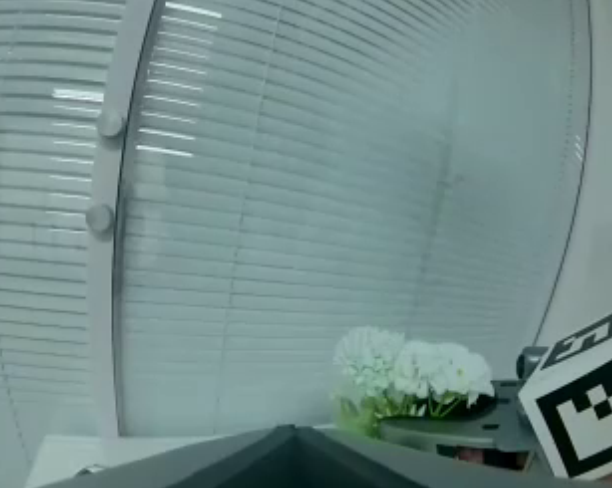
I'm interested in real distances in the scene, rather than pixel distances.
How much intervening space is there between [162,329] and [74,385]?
0.522 feet

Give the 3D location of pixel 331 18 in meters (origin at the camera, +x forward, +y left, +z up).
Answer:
(0.400, -0.040, 0.336)

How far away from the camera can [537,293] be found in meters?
0.75

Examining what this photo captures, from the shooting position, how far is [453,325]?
2.010 feet

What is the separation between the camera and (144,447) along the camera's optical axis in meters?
0.35

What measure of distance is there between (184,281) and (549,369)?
0.40 metres

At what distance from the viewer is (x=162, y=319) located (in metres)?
0.38

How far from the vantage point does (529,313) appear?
2.459ft

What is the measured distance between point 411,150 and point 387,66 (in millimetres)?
141

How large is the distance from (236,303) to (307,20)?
42.4cm

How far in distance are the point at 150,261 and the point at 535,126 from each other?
0.86 m

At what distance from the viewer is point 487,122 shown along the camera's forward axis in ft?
1.80

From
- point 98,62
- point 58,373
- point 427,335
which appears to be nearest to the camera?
point 98,62

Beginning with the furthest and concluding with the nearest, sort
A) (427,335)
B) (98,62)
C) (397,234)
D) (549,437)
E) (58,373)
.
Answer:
(427,335) → (397,234) → (58,373) → (98,62) → (549,437)

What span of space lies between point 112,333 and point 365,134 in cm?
46.3

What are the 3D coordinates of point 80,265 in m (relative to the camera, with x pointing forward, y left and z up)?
(0.319, 0.279, -0.021)

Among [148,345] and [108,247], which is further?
[148,345]

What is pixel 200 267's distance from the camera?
39.5 centimetres

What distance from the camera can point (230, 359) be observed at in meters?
0.43

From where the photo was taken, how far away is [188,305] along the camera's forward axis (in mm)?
396

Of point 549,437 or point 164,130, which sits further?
point 164,130

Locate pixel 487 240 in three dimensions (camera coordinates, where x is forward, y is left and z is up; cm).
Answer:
(60.5, -39.5, 1.6)
